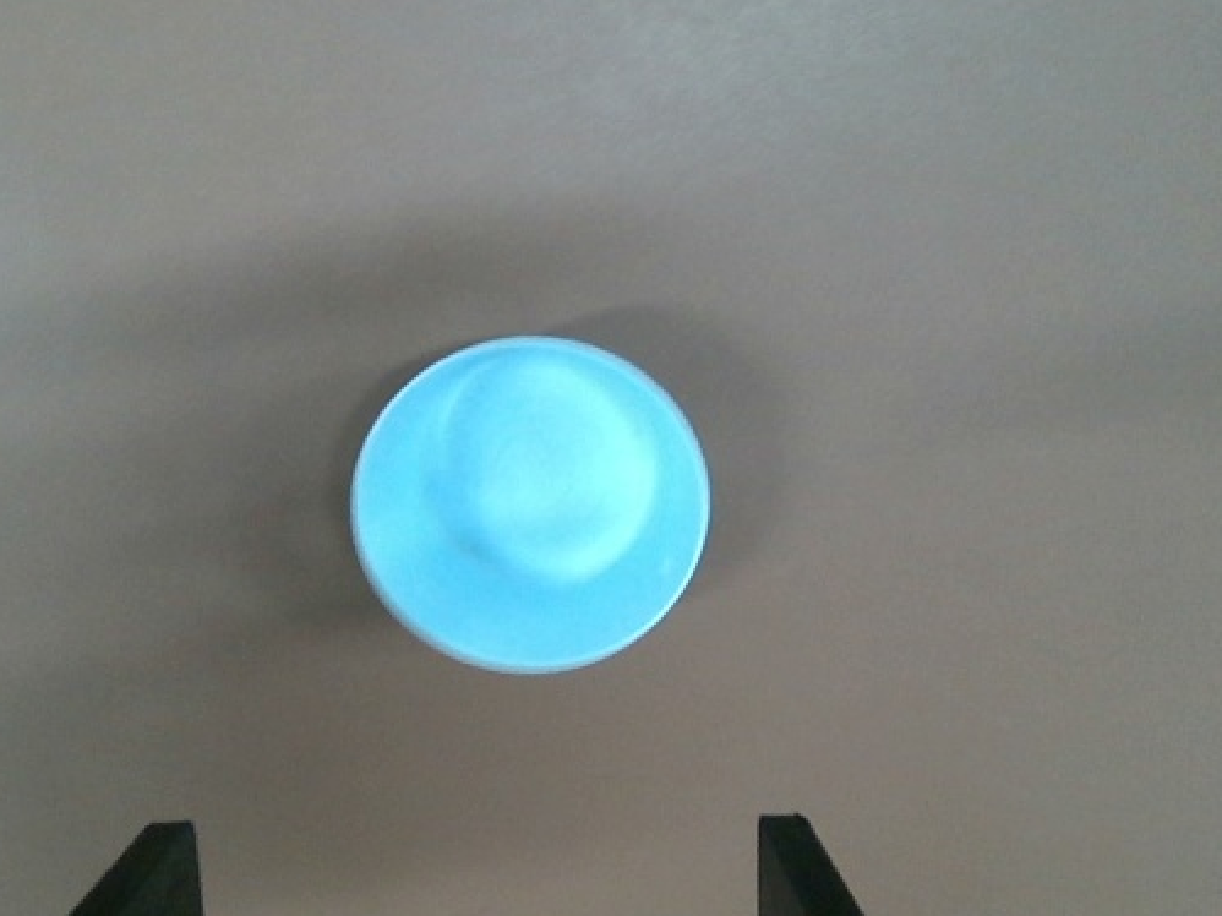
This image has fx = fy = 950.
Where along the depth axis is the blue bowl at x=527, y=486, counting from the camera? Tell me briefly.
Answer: The depth of the blue bowl at x=527, y=486 is 0.365 metres.
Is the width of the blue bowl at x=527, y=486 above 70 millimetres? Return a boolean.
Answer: True
